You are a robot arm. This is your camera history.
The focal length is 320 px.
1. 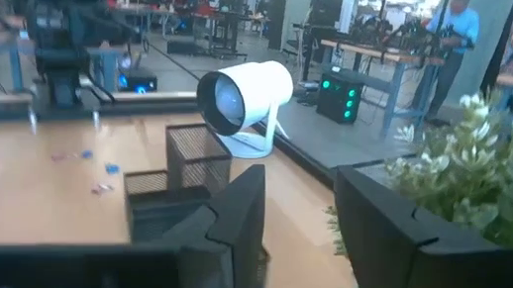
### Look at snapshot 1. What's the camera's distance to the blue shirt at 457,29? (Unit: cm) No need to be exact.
316

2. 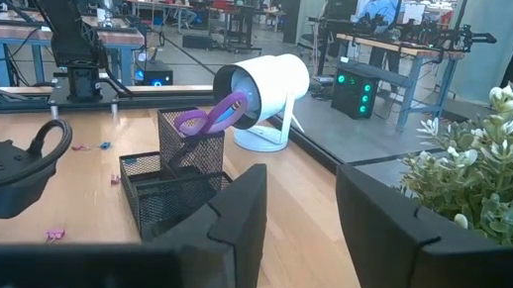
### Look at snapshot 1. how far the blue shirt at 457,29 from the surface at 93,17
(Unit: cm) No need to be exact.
369

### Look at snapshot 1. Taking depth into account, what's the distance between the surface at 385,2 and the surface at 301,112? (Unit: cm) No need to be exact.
158

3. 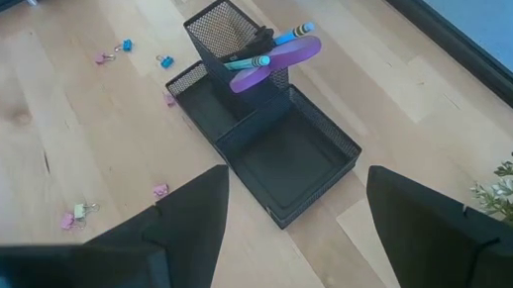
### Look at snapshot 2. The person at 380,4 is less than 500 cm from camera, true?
yes

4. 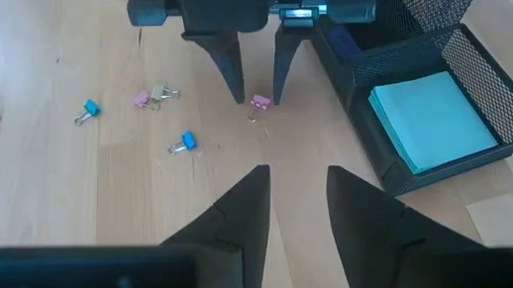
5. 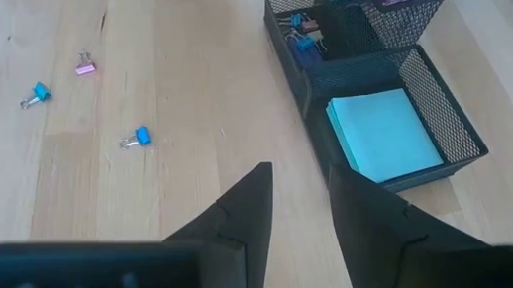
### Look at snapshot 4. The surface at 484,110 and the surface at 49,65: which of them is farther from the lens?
surface at 49,65

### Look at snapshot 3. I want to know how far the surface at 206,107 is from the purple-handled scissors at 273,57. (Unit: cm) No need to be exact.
16

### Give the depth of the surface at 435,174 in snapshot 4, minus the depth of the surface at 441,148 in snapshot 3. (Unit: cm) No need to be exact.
-12

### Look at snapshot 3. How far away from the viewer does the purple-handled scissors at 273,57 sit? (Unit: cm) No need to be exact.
25

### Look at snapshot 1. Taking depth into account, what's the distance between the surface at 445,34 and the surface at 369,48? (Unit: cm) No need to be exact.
94

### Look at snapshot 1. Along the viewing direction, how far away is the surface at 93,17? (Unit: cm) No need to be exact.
50

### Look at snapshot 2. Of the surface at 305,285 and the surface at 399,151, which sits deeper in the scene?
surface at 399,151

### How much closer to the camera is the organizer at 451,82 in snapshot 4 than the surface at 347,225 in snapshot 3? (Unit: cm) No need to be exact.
6

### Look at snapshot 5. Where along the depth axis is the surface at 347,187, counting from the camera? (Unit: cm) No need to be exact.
9

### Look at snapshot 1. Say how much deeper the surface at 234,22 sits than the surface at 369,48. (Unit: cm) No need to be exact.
135

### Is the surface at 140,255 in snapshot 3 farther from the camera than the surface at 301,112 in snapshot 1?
no

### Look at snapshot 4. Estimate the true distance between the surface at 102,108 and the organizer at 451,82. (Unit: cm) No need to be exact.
31

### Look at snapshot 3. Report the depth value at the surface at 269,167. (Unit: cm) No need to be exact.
36

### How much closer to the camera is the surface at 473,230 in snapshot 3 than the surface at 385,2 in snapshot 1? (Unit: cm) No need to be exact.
332

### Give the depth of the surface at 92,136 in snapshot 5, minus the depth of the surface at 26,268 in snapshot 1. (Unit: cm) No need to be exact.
24

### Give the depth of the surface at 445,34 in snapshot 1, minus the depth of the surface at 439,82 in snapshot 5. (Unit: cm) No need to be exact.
296

